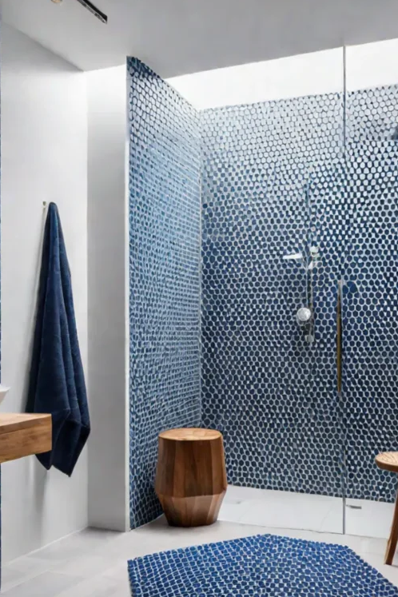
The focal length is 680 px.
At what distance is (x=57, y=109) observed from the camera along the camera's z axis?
4.05 m

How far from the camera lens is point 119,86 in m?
4.26

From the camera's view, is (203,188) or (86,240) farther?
(203,188)

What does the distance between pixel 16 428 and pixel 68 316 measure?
1.16 m

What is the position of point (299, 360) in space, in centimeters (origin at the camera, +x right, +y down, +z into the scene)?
(71, 44, 485)

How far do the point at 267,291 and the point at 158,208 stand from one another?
101 centimetres

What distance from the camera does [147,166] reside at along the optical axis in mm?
4486

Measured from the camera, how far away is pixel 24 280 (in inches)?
146

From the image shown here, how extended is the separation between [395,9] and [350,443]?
2728mm

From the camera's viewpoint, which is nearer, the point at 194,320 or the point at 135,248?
the point at 135,248

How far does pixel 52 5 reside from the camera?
135 inches

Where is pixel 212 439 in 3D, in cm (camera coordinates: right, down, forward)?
(9, 88, 423)

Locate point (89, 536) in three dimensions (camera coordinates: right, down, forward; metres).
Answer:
(-0.66, 1.43, 4.06)

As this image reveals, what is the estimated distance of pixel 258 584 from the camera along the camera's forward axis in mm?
3276

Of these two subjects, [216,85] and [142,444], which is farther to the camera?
[216,85]

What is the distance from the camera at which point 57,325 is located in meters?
3.74

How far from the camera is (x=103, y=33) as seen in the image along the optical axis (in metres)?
3.79

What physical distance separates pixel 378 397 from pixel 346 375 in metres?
0.26

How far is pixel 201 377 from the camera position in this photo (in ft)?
17.1

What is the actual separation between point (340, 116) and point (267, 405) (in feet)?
6.90

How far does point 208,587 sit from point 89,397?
1.49m
